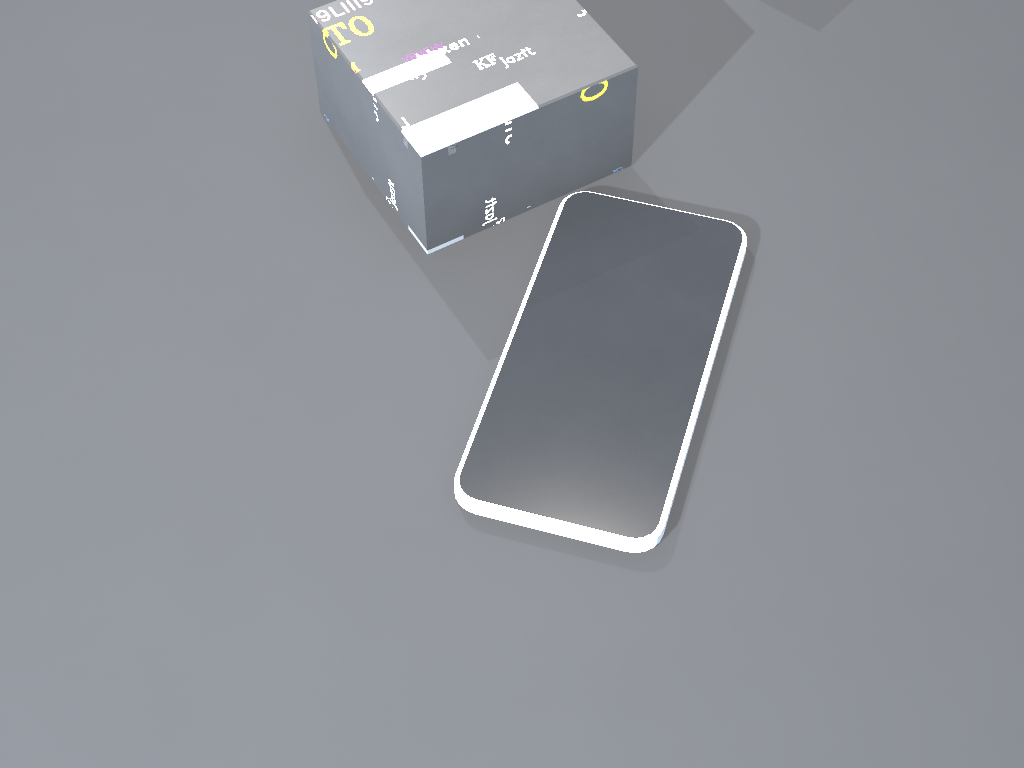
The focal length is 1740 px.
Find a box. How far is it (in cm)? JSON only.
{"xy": [473, 104], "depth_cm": 66.1}
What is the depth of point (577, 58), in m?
0.676
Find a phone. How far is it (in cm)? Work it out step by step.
Pixel: (604, 373)
Edges: (507, 340), (703, 397)
Apparent size = √((703 - 507)² + (397 - 340)²) = 204 px
Real size ≈ 7.6 cm
Distance = focal length · real size / apparent size = 1740 · 7.6 / 204 = 64.8 cm
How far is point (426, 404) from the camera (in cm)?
64.4
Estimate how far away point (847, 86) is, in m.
0.746
